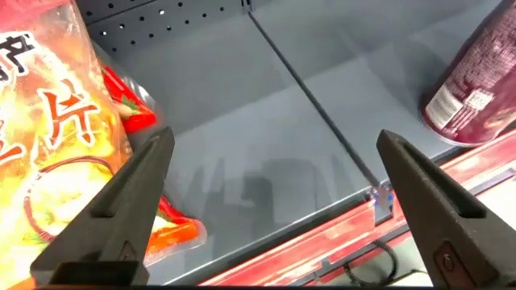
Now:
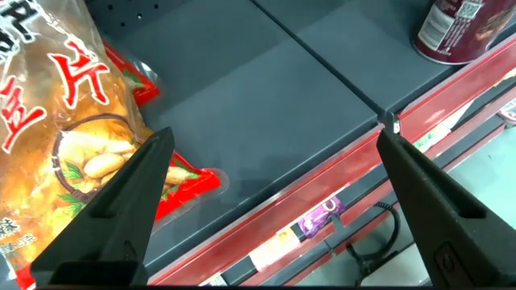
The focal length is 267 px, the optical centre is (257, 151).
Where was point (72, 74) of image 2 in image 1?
[60, 113]
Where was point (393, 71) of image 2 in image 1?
hidden
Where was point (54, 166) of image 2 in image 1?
[25, 206]
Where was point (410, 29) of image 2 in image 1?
[420, 97]
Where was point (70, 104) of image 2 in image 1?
[52, 144]
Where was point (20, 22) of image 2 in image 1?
[14, 56]
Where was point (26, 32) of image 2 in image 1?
[19, 65]
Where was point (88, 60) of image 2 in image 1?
[78, 99]
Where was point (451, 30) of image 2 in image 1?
[459, 113]
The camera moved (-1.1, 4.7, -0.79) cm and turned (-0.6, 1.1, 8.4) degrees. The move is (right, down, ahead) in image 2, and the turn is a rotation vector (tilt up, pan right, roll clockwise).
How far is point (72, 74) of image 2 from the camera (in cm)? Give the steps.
In image 1: (60, 113)
Lens distortion: small
With the camera's turn undone = (60, 113) rotated by (0.6, -1.1, -8.4) degrees = (48, 140)
Disparity in y = 140 - 74 = 66 px
Pixels from centre = 140 - 151 = -11 px
Depth = (focal length × move down - pixels from centre × move ahead) / disparity = (267 × 4.7 - (-11) × (-0.79)) / 66 = (1254.9 - 8.69) / 66 = 1246.21 / 66 = 18.9 cm
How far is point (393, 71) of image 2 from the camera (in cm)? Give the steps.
In image 1: hidden, so can't triangulate
Estimated depth ≈ 25.6 cm
